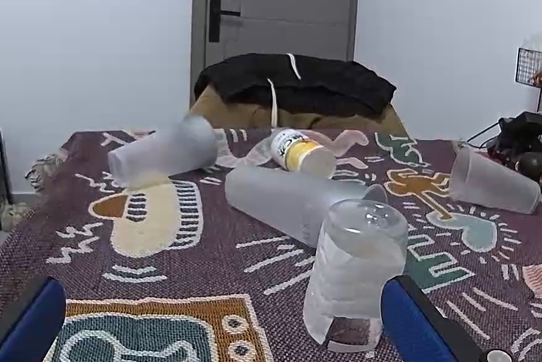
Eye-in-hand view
The span of the frosted cup at x=178, y=148 from edge to edge is 2.7 inches.
Physically, the frosted cup at x=178, y=148 is about 6.4 inches in length.
Looking through the camera, the frosted cup at x=178, y=148 is about 21.6 inches away.
